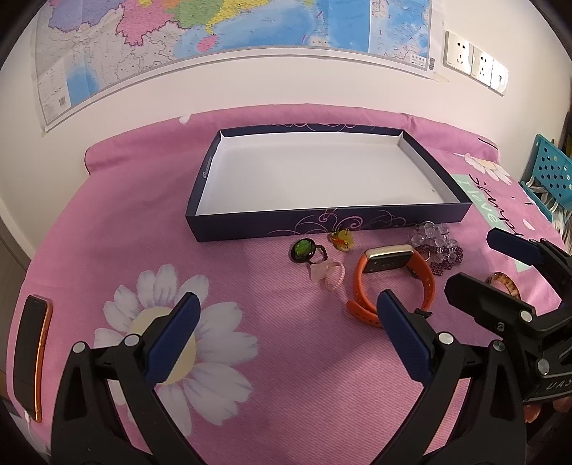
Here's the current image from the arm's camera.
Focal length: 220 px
Question: Depth to the point at x=378, y=396, please.
Answer: about 101mm

Question: Depth reading at the yellow charm?
Answer: about 179mm

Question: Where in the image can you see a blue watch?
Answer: blue watch not found

Question: How far away from the viewer does the point at x=269, y=141 sit?
Answer: about 303mm

